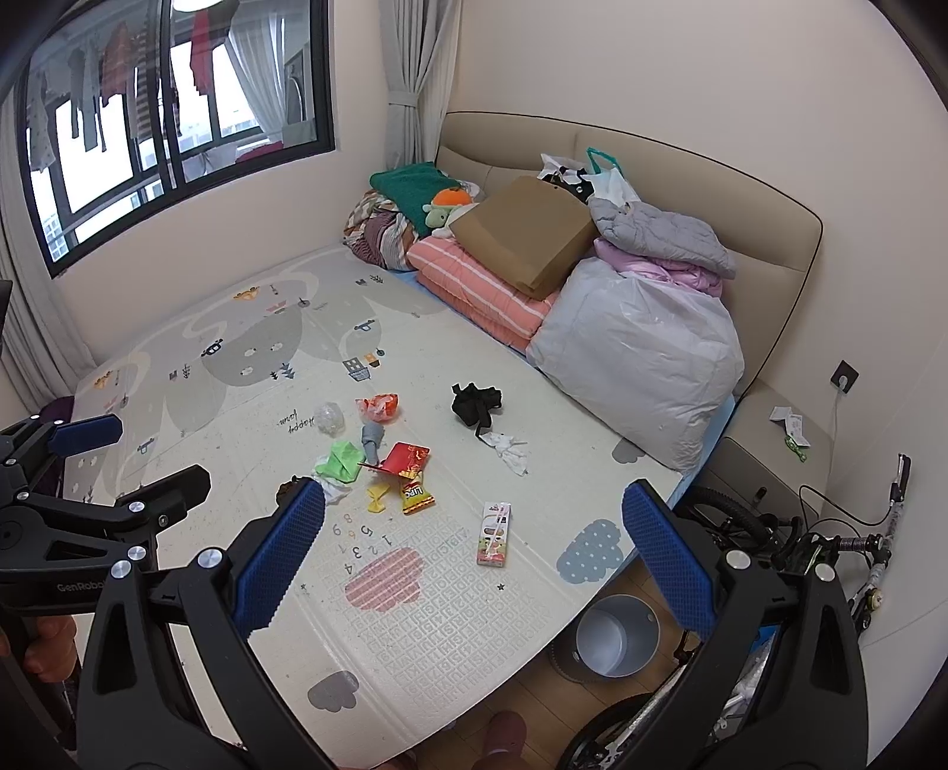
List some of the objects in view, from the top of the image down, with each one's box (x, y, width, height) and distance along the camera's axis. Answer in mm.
white plastic bag: [581, 167, 60, 43]; 922 mm
brown cardboard box: [451, 176, 147, 124]; 933 mm
pink striped quilt: [406, 237, 153, 112]; 1140 mm
white plastic bag: [526, 258, 218, 214]; 708 mm
pink striped quilt: [418, 271, 112, 83]; 1071 mm
black cloth: [451, 383, 51, 54]; 827 mm
orange plastic wrapper: [356, 393, 42, 30]; 814 mm
clear crumpled plastic bag: [315, 402, 30, 35]; 800 mm
white crumpled tissue: [479, 432, 49, 44]; 815 mm
green crumpled wrapper: [314, 440, 52, 44]; 743 mm
red paper packet: [361, 442, 69, 37]; 756 mm
white crumpled tissue: [315, 455, 36, 50]; 713 mm
orange plastic wrapper: [401, 473, 34, 42]; 697 mm
gray trash bin: [549, 594, 111, 89]; 836 mm

